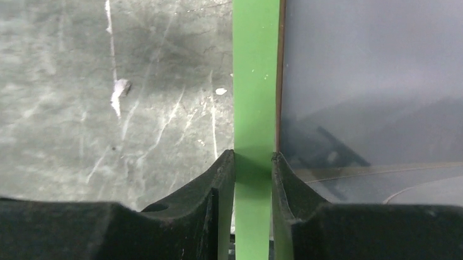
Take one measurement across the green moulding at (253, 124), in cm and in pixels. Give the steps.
Actual size ≈ 2.1 cm
Edges: (234, 124), (275, 124)
Size in pixels = 275 - 234 = 41 px
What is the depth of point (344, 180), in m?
0.219
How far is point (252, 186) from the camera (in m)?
0.155
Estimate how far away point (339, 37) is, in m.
0.183
